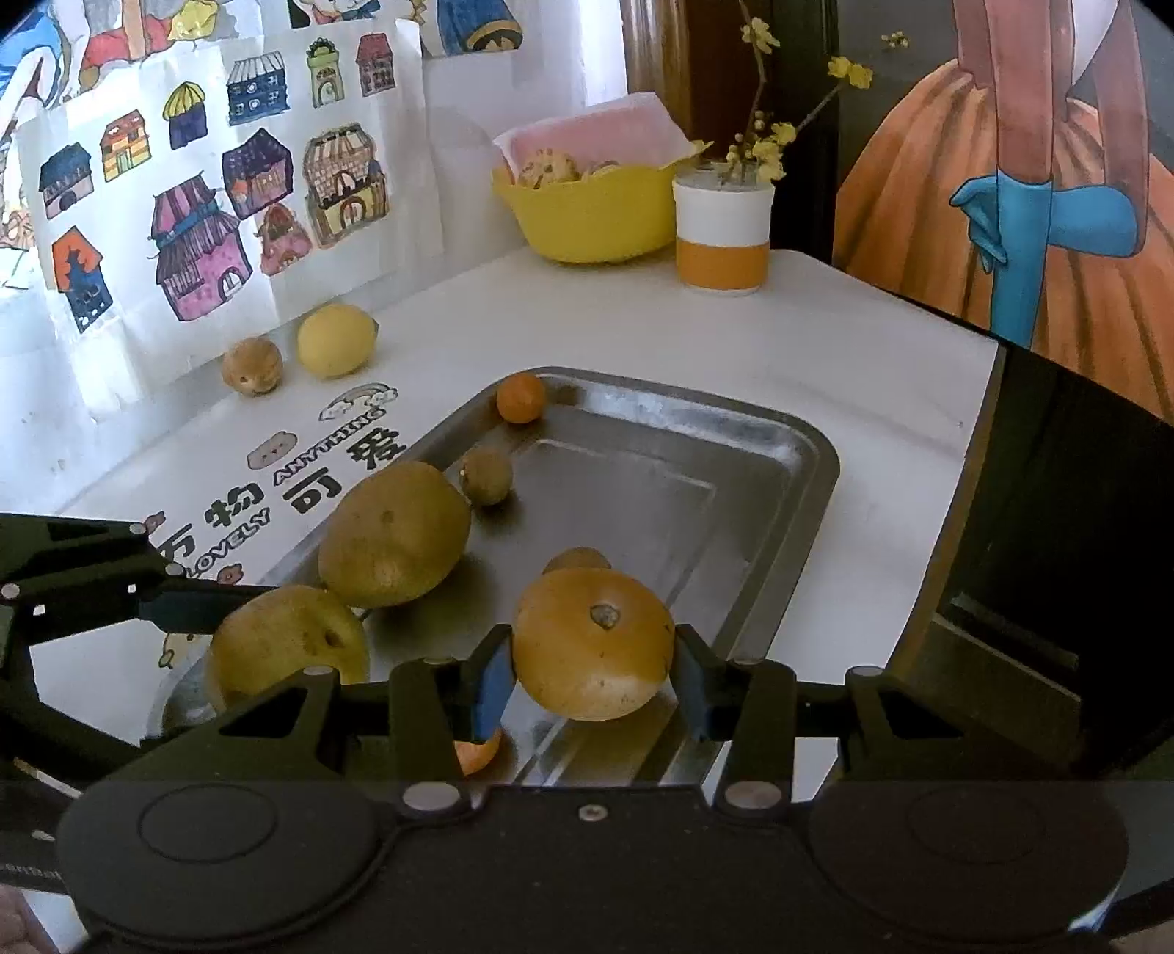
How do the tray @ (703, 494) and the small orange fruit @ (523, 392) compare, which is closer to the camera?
the tray
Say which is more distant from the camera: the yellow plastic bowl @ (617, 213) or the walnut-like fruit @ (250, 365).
the yellow plastic bowl
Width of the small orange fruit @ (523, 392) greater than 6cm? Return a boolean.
false
